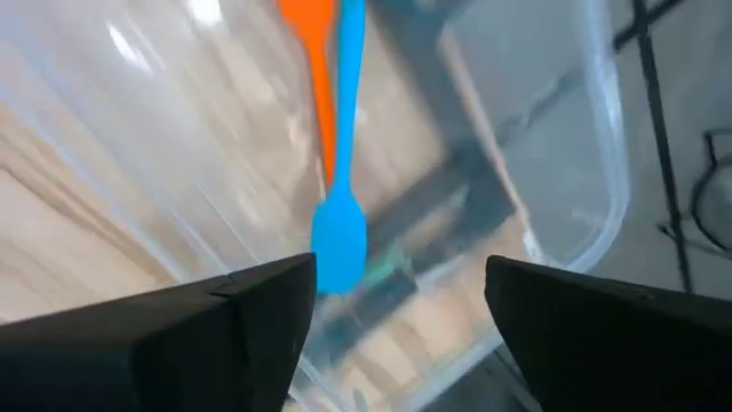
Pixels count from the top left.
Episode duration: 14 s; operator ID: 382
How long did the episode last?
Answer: 14 s
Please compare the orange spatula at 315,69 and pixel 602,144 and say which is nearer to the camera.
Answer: pixel 602,144
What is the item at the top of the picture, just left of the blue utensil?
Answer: An orange utensil
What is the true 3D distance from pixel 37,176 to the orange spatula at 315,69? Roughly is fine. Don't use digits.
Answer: eighteen centimetres
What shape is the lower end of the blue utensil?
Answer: A rounded paddle
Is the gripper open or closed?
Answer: Open
